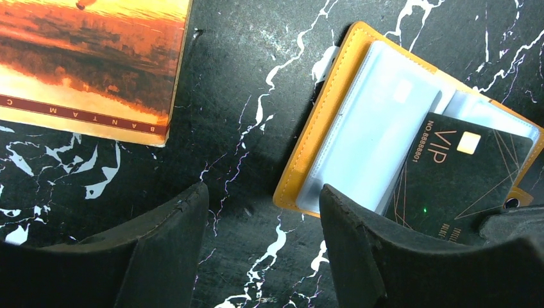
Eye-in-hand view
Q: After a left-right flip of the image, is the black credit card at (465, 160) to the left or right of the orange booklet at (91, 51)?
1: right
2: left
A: 2: left
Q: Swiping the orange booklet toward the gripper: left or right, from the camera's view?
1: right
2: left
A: 1: right
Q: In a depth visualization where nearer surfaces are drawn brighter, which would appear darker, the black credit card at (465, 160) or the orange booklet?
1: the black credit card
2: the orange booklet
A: 1: the black credit card
